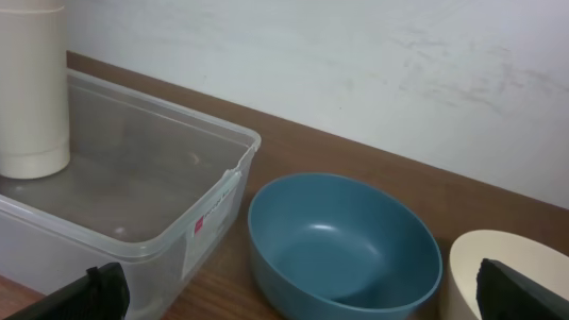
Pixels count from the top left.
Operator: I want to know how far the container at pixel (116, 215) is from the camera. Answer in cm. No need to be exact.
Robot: Approximately 35cm
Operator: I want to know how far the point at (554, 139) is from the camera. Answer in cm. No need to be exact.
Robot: Approximately 54cm
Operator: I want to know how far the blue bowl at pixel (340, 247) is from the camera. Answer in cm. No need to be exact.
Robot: Approximately 36cm
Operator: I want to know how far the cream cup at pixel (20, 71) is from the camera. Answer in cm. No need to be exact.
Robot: Approximately 30cm
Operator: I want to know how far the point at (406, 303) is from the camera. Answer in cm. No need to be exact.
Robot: Approximately 26cm
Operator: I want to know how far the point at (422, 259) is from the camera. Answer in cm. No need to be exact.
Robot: Approximately 30cm
